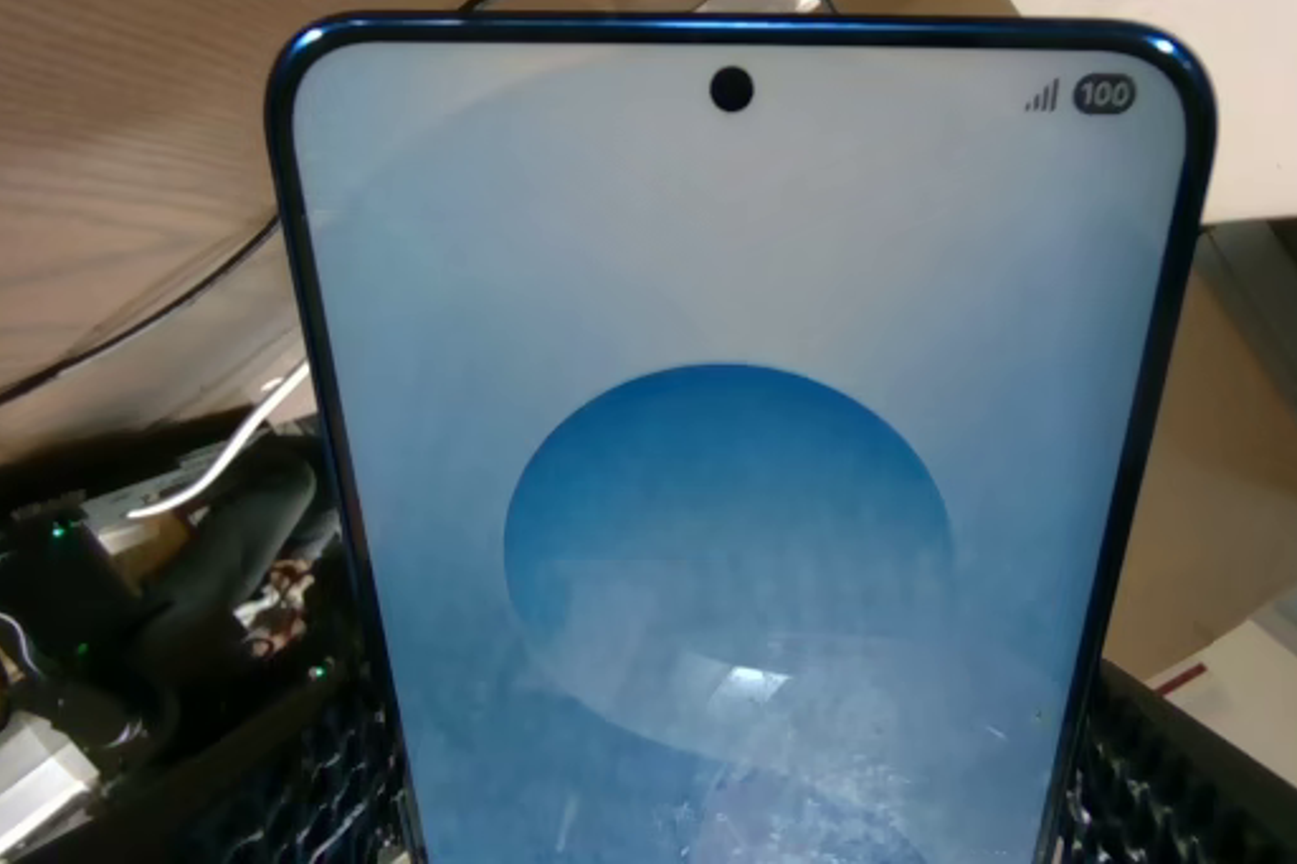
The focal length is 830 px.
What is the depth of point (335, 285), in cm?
7.4
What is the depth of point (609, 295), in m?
0.074
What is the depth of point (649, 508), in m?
0.082
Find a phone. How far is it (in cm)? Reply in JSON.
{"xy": [740, 269], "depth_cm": 7.3}
